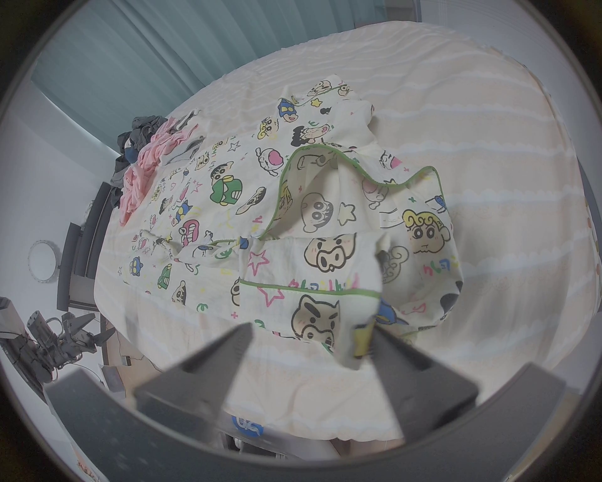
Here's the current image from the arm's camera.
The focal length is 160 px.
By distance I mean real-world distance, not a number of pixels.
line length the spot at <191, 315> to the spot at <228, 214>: 15.4 cm
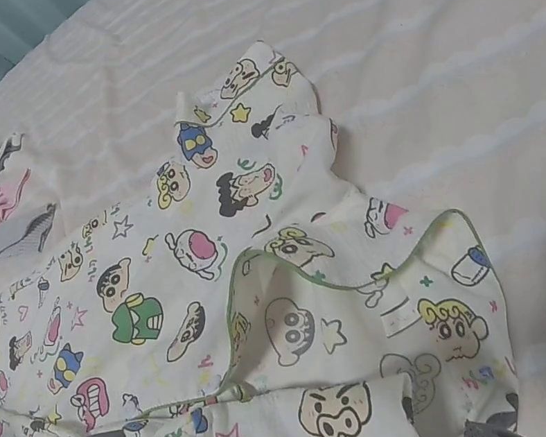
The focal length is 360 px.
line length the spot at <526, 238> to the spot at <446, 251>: 5.5 cm
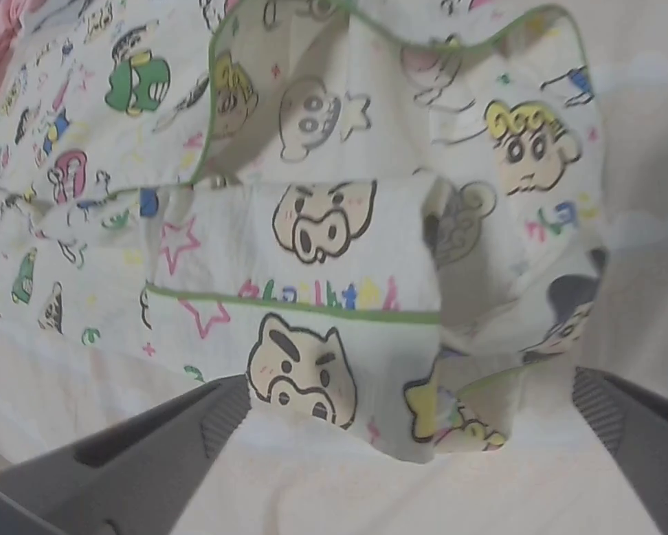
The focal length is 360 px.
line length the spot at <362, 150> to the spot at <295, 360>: 8.4 cm
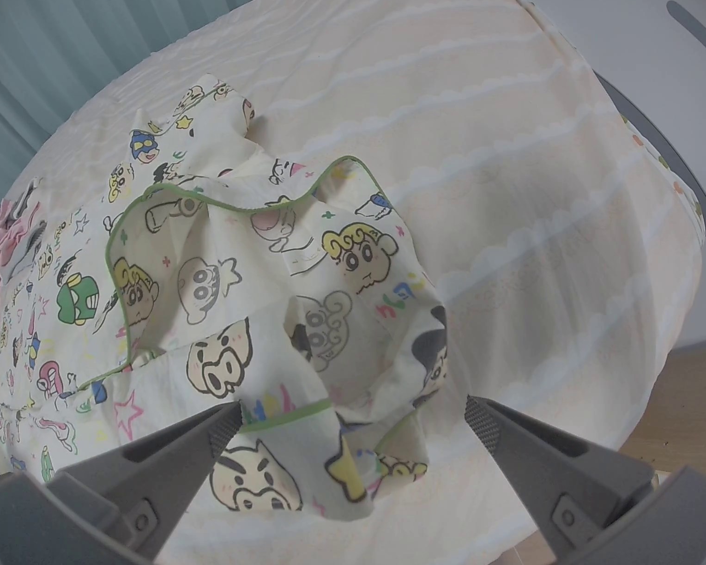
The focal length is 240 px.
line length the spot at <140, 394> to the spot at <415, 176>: 22.2 cm
